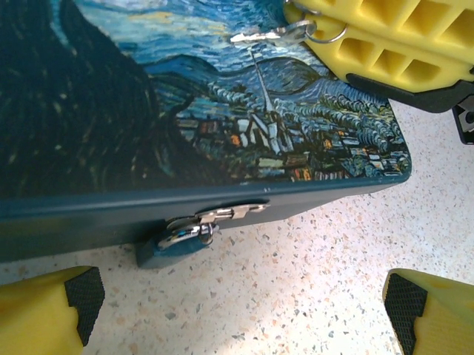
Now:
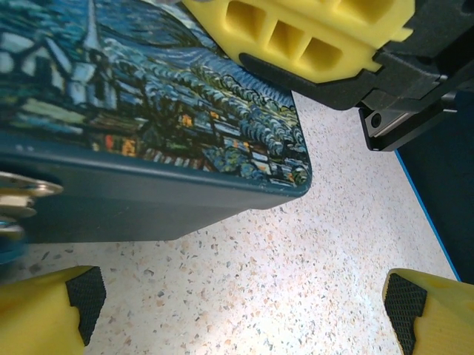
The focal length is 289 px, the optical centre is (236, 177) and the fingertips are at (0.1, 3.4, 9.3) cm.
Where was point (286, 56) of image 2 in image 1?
[388, 73]
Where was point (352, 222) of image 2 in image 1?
[442, 211]
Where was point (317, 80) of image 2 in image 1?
[415, 90]
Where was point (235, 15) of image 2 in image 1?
[345, 47]
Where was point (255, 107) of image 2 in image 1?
[363, 115]
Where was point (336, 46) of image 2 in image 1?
[435, 64]
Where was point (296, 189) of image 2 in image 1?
[402, 176]
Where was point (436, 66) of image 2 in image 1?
out of view
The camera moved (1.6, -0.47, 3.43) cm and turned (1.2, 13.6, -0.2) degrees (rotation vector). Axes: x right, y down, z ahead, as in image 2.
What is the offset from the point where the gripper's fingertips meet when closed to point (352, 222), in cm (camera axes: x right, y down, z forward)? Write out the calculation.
Same point in image 1: (442, 211)
Lens distortion: small
Without the rotation = (442, 211) rotated by (-1.2, -13.6, 0.2) degrees = (352, 213)
Shift in y = 213 − 222 = -9 px, too small to triangulate
Depth ≈ 28.1 cm
Right of the camera = (x − centre x) × depth / focal length = (352 − 236) × 28.1 / 289 = 11.3 cm
Down from the camera = (y − centre y) × depth / focal length = (222 − 177) × 28.1 / 289 = 4.4 cm
From the fingertips = (right, down, depth) − fingertips = (11.3, 4.4, 28.1) − (0.1, 3.4, 9.3) = (11.2, 1.0, 18.8) cm
Between the fingers? no
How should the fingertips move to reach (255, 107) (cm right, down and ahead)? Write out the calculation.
Same point in image 1: (363, 115)
Lens distortion: small
Without the rotation = (363, 115) rotated by (-1.2, -13.6, 0.2) degrees = (287, 126)
Shift in x = 287 − 255 = 32 px
Pixels from centre = 287 − 236 = 51 px
Depth = (focal length × move right − pixels from centre × move ahead) / shift = (289 × 1.6 − 51 × 3.43) / 32 = (462.4 − 174.93) / 32 = 287.47 / 32 = 9.0 cm
Right of the camera = (x − centre x) × depth / focal length = (255 − 236) × 9.0 / 289 = 0.6 cm
Down from the camera = (y − centre y) × depth / focal length = (107 − 177) × 9.0 / 289 = -2.2 cm
From the fingertips = (right, down, depth) − fingertips = (0.6, -2.2, 9.0) − (0.1, 3.4, 9.3) = (0.5, -5.6, -0.3) cm
Between the fingers? no
